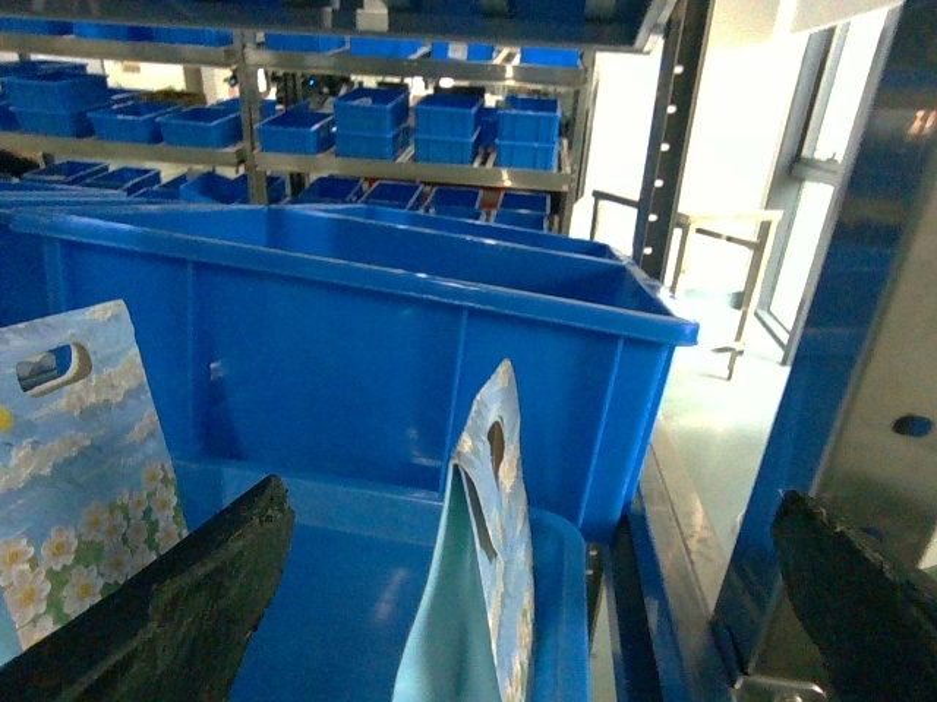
Operator: tool tip to the blue bin @ x=362, y=537, in tool frame
(A) left 0.092 m, down 0.233 m, forward 0.209 m
(B) left 0.092 m, up 0.233 m, forward 0.209 m
(C) right 0.092 m, up 0.233 m, forward 0.209 m
(D) right 0.092 m, down 0.233 m, forward 0.209 m
Robot: A
Operator: Where do I need to move, side to side and up and down, to be pointing at the gift bag @ x=470, y=639?
(A) left 0.012 m, up 0.103 m
(B) left 0.012 m, down 0.103 m
Robot: B
Operator: How far forward, along the gripper's axis, is the gift bag @ x=470, y=639 from the tips of the jaws?
(A) 0.010 m
(B) 0.021 m
(C) 0.005 m
(D) 0.043 m
Robot: D
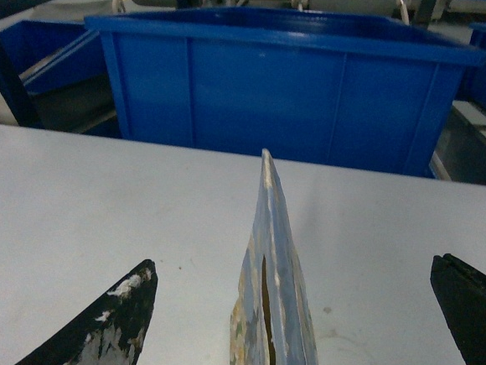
Operator: How far forward, along the gripper's axis, is the blue bin @ x=344, y=90 from the tips of the jaws?
(A) 0.087 m
(B) 0.331 m
(C) 0.170 m
Robot: B
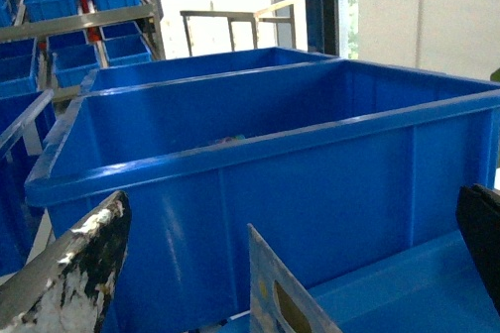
Operator: How far forward, along the gripper's axis, is the blue bin @ x=350, y=164 from the tips of the jaws?
(A) 0.052 m
(B) 0.221 m
(C) 0.107 m
(D) 0.456 m
Robot: B
